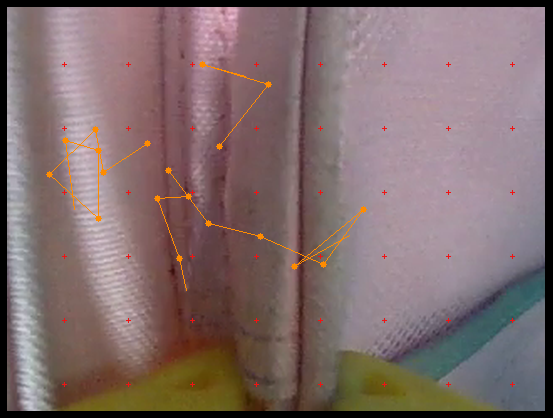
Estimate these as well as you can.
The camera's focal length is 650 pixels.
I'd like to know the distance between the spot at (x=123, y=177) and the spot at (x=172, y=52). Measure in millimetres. A string stretched from the spot at (x=123, y=177) to the spot at (x=172, y=52) would measure 20 mm.
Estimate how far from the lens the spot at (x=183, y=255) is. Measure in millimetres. The scene depth at the spot at (x=183, y=255) is 95 mm.
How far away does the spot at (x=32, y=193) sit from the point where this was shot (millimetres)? From where the picture was taken, the spot at (x=32, y=193) is about 82 mm away.
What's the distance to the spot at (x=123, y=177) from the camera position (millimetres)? Relative to the camera, the spot at (x=123, y=177) sits at a depth of 90 mm.
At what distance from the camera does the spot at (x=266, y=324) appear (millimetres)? The spot at (x=266, y=324) is at a depth of 78 mm.
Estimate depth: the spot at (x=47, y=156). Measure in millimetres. The spot at (x=47, y=156) has a depth from the camera of 83 mm.
